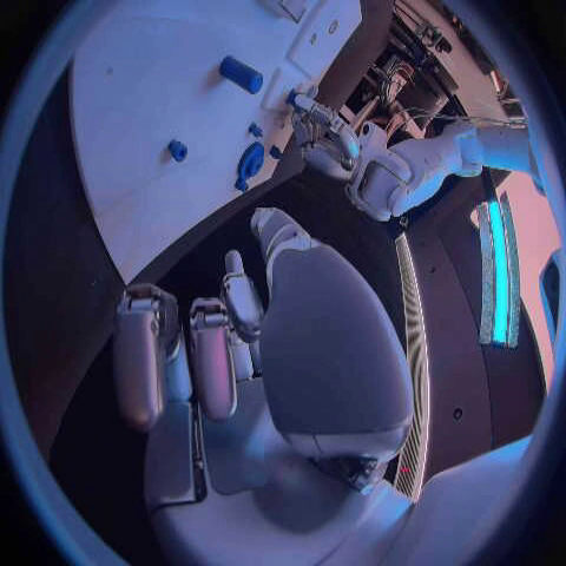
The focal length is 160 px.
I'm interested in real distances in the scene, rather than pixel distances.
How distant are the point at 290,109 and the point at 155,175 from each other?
0.243m

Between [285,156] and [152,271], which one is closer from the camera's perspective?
[152,271]

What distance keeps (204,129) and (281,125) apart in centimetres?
19.2

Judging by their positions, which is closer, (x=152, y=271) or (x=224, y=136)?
(x=224, y=136)

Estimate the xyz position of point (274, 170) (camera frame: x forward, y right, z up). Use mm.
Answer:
(405, -15, 254)

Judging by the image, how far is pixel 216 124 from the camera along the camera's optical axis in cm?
13.0

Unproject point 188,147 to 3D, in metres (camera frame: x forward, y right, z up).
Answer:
(0.121, -0.091, 0.108)

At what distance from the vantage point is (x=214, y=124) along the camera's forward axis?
0.418ft

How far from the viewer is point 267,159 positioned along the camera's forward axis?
1.021 ft

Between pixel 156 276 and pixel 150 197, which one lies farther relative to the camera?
pixel 156 276

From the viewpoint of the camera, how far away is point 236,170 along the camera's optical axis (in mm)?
239

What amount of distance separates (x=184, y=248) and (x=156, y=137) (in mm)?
205

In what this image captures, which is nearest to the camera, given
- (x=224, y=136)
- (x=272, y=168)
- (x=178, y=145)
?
(x=178, y=145)

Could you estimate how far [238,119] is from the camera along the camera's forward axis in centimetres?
15.5

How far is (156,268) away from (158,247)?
5.0 centimetres

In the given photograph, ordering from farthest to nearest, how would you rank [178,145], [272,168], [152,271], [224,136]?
[272,168], [152,271], [224,136], [178,145]

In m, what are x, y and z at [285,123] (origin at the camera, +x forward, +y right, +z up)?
(0.256, 0.013, 0.256)

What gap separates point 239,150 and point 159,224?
146 millimetres

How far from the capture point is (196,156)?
14.0 centimetres

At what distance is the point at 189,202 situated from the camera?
0.186m

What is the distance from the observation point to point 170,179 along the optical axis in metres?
0.128

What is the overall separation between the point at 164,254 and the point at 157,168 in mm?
143

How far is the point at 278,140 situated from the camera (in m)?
0.291
